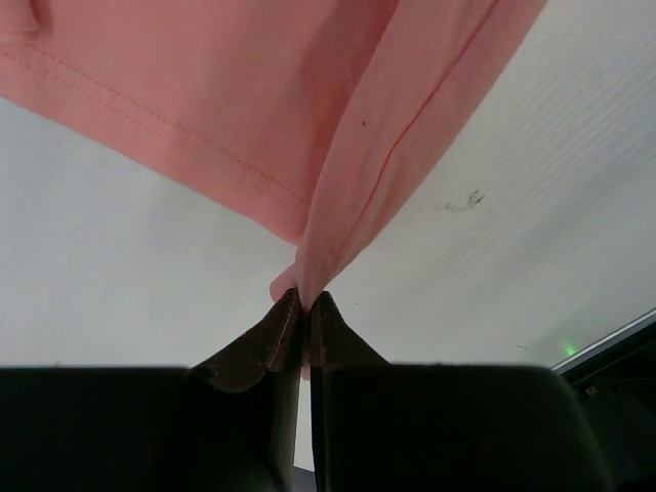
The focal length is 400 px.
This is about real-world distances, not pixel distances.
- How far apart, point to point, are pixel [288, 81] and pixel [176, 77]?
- Roughly 4 centimeters.
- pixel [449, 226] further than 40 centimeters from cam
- No.
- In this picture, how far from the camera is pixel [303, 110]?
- Roughly 15 centimeters.
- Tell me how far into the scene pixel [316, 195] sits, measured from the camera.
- Roughly 16 centimeters.
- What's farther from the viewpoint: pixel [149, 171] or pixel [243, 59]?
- Pixel [149, 171].
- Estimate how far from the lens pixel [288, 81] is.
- Roughly 15 centimeters.
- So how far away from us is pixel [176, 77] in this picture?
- Roughly 15 centimeters.
